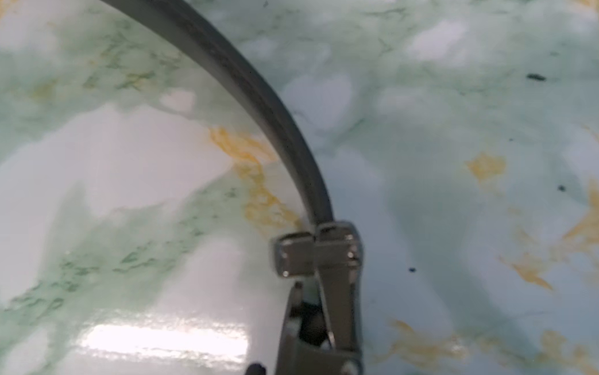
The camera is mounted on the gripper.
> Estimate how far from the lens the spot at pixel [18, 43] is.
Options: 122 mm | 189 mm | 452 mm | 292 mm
122 mm
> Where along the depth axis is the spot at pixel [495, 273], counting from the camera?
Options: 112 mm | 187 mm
112 mm
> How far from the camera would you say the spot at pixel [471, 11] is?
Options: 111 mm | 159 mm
111 mm
